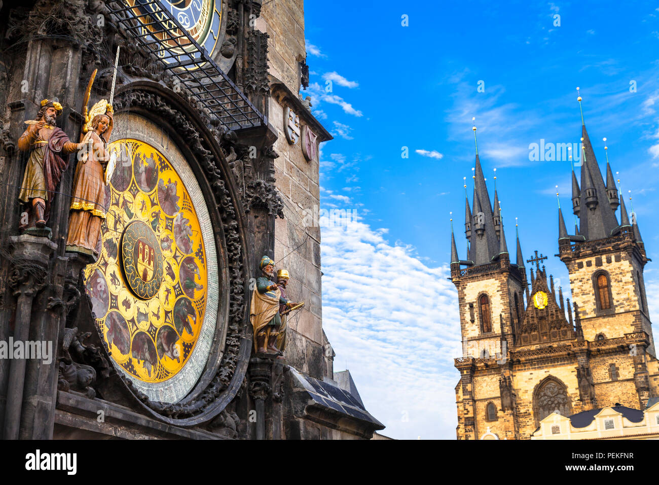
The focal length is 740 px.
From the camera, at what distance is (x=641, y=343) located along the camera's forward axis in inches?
2511

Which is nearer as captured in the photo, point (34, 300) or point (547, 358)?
point (34, 300)

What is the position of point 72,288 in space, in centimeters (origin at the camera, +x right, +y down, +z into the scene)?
(-161, 29, 463)

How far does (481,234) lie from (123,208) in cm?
7564

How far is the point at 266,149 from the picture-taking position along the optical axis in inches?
306

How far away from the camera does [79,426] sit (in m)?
4.62

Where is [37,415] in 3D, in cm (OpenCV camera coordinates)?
(-167, 99, 421)

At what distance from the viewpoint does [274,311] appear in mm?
6965

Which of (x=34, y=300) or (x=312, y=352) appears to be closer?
(x=34, y=300)

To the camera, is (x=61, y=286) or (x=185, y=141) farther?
(x=185, y=141)

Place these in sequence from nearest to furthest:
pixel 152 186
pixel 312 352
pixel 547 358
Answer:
pixel 152 186, pixel 312 352, pixel 547 358

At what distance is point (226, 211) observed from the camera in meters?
7.01

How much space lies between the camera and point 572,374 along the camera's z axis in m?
66.6

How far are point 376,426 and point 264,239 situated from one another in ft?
9.37

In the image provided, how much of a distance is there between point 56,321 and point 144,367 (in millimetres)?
1321

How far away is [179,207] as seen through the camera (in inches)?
258

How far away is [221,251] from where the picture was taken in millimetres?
6957

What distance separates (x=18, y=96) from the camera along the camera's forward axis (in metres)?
5.00

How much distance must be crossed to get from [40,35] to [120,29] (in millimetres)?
886

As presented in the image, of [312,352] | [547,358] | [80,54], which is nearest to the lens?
[80,54]

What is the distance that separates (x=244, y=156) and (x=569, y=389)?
6397 centimetres

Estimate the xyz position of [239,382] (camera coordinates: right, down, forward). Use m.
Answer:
(-0.80, 1.24, 6.53)

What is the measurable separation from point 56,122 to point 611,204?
7361 centimetres
